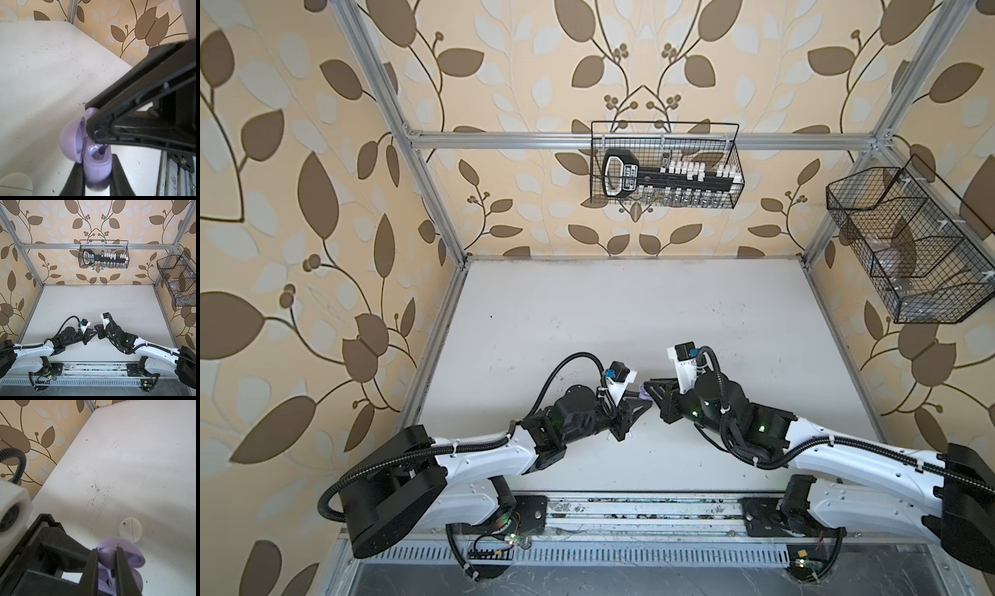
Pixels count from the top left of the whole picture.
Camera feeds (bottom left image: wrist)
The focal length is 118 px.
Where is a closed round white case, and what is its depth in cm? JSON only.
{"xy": [131, 529], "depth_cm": 24.2}
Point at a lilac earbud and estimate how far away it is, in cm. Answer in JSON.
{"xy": [106, 556], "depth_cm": 9.0}
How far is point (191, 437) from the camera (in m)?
0.298
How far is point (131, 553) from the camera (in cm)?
10.3
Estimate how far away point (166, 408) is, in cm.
39.6
